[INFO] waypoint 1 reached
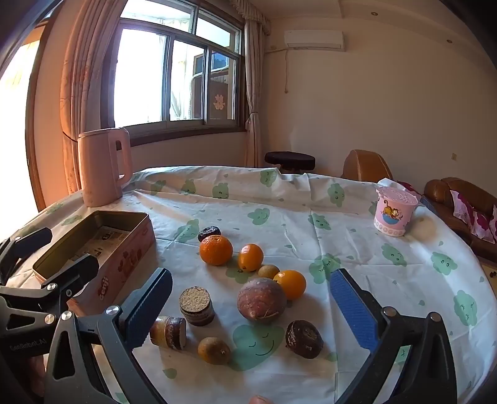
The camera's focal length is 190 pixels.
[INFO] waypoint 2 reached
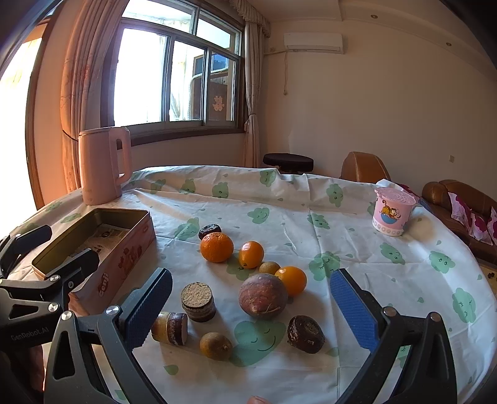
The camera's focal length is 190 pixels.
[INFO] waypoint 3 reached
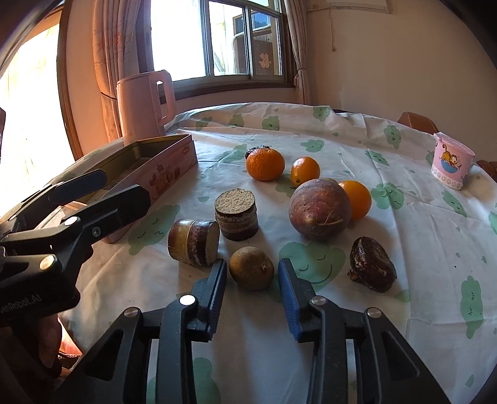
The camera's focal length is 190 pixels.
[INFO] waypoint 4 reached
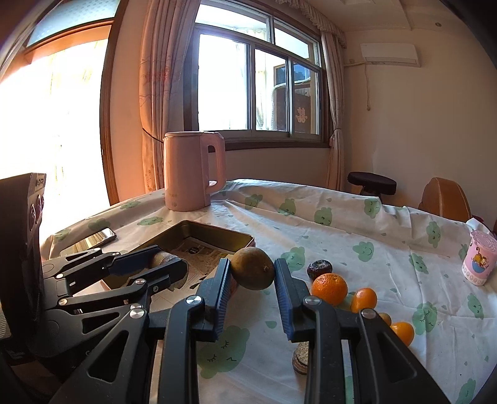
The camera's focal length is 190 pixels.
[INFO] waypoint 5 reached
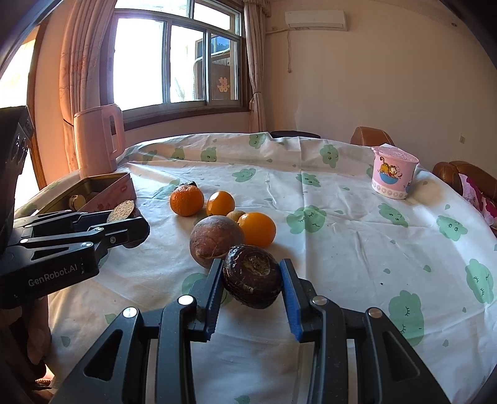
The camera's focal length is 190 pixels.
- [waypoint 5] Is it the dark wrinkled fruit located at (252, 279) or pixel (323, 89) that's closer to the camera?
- The dark wrinkled fruit located at (252, 279) sits closer.
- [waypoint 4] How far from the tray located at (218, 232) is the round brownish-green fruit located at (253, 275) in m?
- My estimate is 0.225 m.
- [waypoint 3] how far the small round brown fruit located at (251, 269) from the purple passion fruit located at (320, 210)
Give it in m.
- My estimate is 0.059 m.
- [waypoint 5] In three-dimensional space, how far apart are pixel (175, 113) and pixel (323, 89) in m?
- That's roughly 1.796 m.
